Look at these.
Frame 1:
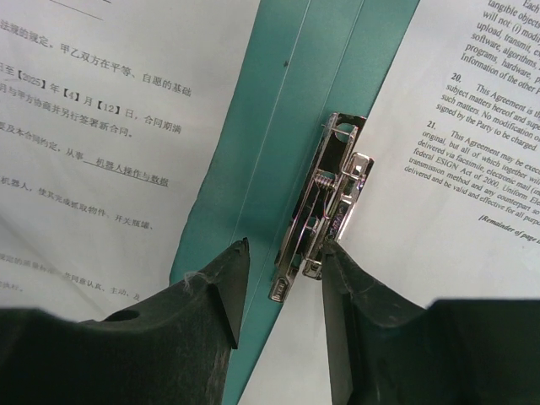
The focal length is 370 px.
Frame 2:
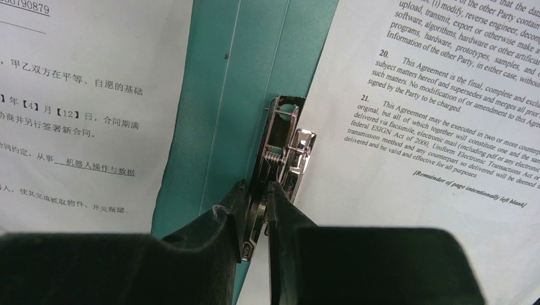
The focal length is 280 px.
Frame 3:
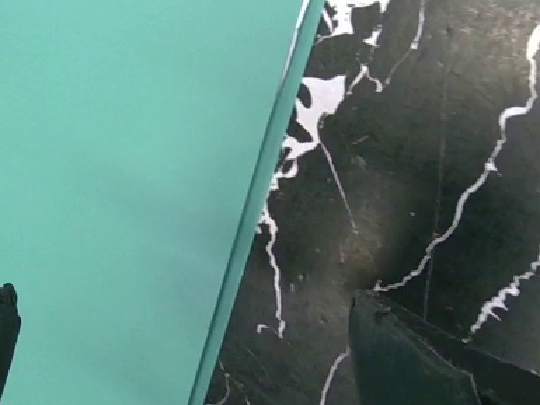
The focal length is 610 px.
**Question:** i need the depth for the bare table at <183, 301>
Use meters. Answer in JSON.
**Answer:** {"estimate_m": 0.236}

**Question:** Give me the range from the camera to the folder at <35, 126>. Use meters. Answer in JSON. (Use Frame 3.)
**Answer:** {"estimate_m": 0.250}

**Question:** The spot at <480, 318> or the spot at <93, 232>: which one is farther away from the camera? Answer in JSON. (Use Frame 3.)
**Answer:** {"estimate": "spot at <93, 232>"}

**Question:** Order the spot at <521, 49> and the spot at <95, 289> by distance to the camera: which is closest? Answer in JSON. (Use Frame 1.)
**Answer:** {"estimate": "spot at <521, 49>"}

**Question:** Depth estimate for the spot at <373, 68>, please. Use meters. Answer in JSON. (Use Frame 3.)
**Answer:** {"estimate_m": 0.204}

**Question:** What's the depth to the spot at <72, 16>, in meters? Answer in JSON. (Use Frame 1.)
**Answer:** {"estimate_m": 0.157}

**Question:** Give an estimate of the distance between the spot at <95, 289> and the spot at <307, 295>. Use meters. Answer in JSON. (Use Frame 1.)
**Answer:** {"estimate_m": 0.115}

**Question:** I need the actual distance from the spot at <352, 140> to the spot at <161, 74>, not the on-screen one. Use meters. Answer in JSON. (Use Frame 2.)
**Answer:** {"estimate_m": 0.100}

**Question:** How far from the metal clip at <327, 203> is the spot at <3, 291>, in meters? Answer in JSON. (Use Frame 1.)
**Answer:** {"estimate_m": 0.183}

